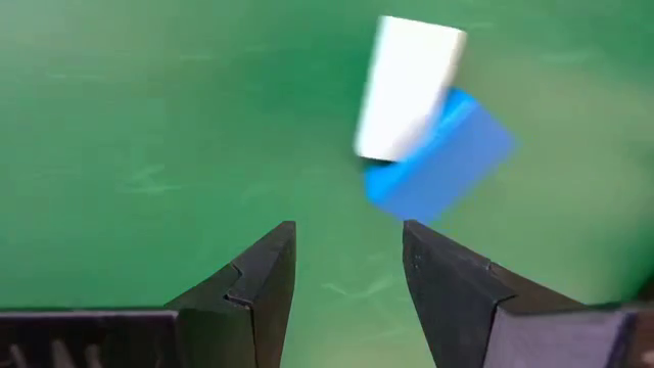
To center the small blue rectangular block at pixel <440, 158> on the gripper's axis, what sideways and vertical motion is required?
1.7 in to the right, then 0.4 in up
Please estimate the fingertips' distance from the pale mint block at pixel <410, 87>.
3.2 in
How much more forward travel do the fingers need to be level with the small blue rectangular block at pixel <440, 158>?
2.0 in
